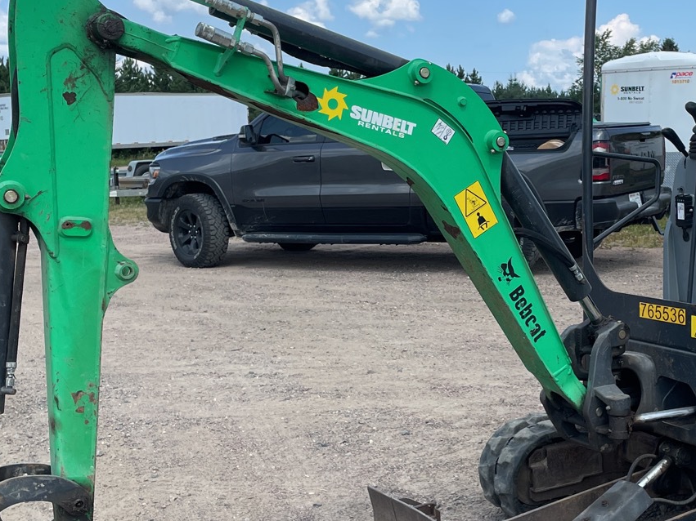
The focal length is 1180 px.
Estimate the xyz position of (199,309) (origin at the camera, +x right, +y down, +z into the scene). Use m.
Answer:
(-1.33, 0.44, 11.02)

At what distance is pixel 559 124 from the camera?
1229 centimetres

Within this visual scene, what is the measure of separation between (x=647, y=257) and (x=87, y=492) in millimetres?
10489

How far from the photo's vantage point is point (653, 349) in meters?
4.52

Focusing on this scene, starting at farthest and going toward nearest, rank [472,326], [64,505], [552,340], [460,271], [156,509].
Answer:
[460,271] > [472,326] > [156,509] > [552,340] > [64,505]

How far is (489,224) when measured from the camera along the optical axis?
13.6ft

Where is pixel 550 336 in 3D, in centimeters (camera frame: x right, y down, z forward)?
(76, 29, 433)

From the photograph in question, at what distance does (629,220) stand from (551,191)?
22.7 feet

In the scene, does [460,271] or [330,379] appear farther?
[460,271]

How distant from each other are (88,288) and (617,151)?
8.22 meters

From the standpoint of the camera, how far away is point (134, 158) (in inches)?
1316

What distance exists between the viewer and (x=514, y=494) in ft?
16.4

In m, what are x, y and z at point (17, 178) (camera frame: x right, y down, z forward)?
(-0.95, -0.24, 3.58)

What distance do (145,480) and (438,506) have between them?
1.66 m

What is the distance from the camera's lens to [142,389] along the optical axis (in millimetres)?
8031

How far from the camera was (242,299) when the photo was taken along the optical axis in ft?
37.8

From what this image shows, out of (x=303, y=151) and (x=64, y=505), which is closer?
(x=64, y=505)

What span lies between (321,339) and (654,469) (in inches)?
201

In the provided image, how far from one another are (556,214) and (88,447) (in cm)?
874

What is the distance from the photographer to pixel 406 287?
11897 mm

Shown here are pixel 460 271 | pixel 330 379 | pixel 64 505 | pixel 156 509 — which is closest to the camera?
pixel 64 505

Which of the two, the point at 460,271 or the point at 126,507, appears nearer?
the point at 126,507

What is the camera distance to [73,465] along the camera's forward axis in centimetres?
365
